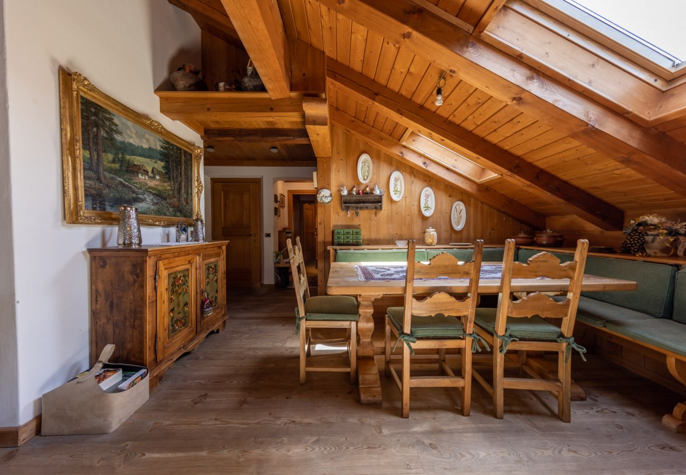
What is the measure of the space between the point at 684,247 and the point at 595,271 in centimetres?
58

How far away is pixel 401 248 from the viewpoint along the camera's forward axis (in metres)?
3.58

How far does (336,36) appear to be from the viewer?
7.17 feet

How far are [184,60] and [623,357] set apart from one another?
15.9ft

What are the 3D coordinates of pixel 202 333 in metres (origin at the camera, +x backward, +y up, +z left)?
(-2.46, -0.85, 1.25)

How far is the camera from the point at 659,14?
1.39 metres

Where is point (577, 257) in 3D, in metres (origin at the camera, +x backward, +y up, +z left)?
(-1.55, -0.11, -1.31)

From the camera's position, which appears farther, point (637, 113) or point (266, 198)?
point (266, 198)

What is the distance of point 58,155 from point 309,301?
178 cm

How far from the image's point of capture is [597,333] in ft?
7.66

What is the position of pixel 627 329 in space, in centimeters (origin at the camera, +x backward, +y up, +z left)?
(-174, -58, -178)

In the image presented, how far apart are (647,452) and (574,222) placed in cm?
260

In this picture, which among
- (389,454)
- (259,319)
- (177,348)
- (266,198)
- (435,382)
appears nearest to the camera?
(389,454)

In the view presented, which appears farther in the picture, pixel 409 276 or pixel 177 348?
pixel 177 348

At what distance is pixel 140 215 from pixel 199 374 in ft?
4.31

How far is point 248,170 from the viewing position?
16.7 feet

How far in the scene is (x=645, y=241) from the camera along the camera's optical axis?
2.28 m

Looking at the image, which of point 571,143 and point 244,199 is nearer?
point 571,143

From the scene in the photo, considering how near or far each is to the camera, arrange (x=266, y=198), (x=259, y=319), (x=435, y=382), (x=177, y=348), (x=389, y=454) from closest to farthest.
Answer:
(x=389, y=454) → (x=435, y=382) → (x=177, y=348) → (x=259, y=319) → (x=266, y=198)

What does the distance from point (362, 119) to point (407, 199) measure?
1316mm

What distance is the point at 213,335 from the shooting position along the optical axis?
284cm

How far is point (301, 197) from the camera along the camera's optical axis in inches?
335

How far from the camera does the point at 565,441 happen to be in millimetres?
1434
